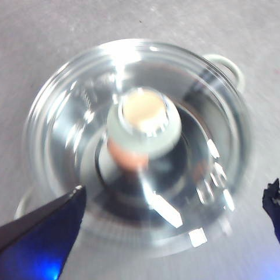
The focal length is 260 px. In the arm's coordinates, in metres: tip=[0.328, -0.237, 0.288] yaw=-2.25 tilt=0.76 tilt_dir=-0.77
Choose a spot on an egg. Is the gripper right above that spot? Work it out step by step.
Egg: at (126, 156)
Where the gripper would land: (161, 233)
Error right in the image ≈ -0.040 m
Error up in the image ≈ 0.064 m
Image right, in the arm's axes = (cos(yaw), sin(yaw)) = (cos(-2.25), sin(-2.25)) = (-0.628, -0.778)
Image up, in the arm's axes = (-sin(yaw), cos(yaw)) = (0.778, -0.628)
Move = error right * image right + error up * image up = -0.040 * (-0.628, -0.778) + 0.064 * (0.778, -0.628) = (0.075, -0.009) m
Target = tip + move = (0.328, -0.237) + (0.075, -0.009) = (0.403, -0.246) m
Length of the move = sqrt(0.075^2 + (-0.009)^2) = 0.076 m
Lined up (within 0.02 m)? 0.076 >= 0.02, so no
